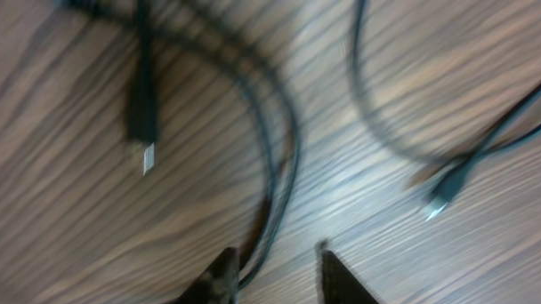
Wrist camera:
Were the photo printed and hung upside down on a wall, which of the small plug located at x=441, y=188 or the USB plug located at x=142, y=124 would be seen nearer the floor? the USB plug
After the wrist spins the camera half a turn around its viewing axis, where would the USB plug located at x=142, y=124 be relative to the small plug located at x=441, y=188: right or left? right
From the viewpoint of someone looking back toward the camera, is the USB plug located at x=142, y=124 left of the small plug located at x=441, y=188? no
